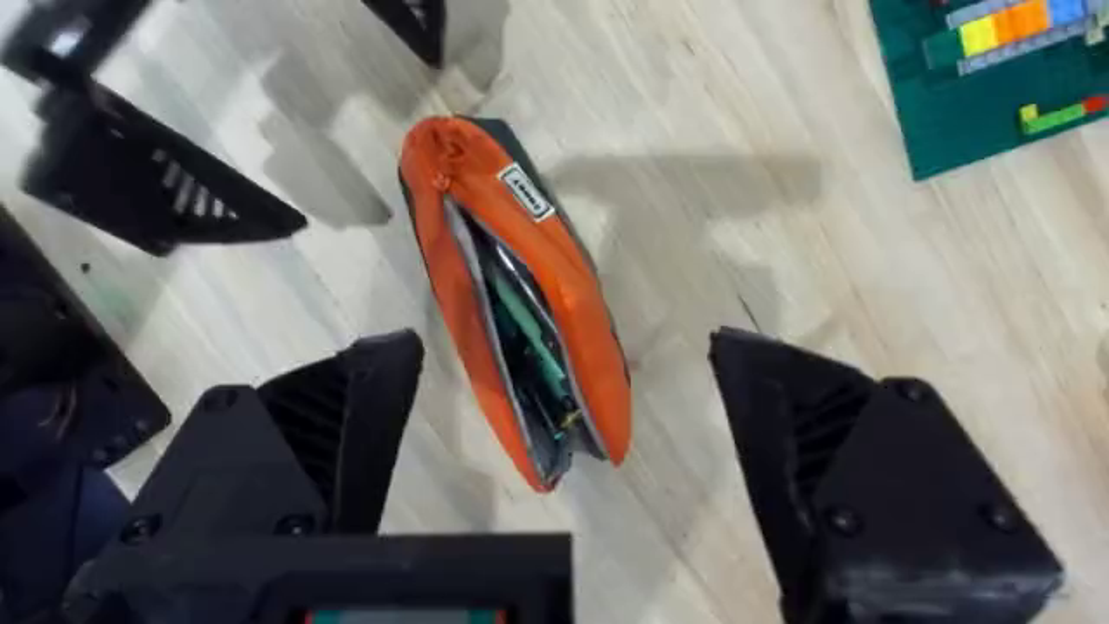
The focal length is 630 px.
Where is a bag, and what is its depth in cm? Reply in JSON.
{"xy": [581, 338], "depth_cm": 34.0}
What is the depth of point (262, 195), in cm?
28.4
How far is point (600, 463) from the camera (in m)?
0.445
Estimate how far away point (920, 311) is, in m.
0.417
